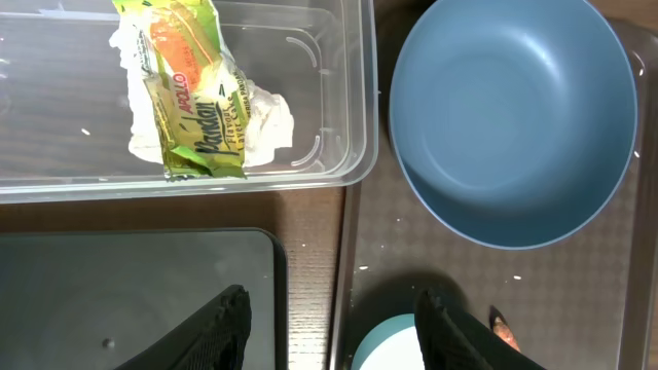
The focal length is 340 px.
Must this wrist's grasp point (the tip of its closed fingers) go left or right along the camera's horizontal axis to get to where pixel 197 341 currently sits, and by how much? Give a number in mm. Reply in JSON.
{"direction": "left", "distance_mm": 24}

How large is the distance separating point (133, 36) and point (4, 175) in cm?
14.6

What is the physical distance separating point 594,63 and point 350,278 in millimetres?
267

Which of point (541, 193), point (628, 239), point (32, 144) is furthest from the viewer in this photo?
point (628, 239)

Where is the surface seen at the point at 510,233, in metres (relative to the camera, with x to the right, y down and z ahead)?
(0.142, 0.038, 0.263)

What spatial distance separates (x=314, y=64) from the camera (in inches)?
10.65

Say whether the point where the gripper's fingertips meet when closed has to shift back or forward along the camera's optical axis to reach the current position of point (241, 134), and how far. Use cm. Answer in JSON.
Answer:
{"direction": "forward", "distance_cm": 10.8}

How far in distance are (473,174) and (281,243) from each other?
17.7 cm

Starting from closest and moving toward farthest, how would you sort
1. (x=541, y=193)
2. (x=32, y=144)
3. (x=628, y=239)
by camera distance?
(x=32, y=144) < (x=541, y=193) < (x=628, y=239)

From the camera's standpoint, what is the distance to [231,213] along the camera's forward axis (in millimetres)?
267

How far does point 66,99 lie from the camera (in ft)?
0.805

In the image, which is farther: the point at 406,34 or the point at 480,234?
the point at 406,34

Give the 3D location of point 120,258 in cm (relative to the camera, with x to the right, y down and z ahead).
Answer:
(-16.1, 5.6, 25.3)

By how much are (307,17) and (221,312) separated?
0.254 m

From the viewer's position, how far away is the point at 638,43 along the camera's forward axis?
12.24 inches

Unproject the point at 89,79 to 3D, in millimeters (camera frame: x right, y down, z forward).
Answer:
(-181, -79, 247)

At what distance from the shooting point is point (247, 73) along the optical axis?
0.263 metres

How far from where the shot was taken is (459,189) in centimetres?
29.2

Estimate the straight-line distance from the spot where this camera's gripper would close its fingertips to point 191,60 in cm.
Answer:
18.0

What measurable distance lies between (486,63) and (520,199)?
0.409 feet

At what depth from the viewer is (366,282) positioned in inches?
11.10

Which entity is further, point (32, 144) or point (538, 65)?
point (538, 65)

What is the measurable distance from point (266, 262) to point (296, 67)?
15.9 cm

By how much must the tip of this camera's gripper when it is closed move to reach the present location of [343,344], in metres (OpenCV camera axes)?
(0.012, 0.101, 0.185)

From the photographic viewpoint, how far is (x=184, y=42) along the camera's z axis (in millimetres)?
206

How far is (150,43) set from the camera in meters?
0.207
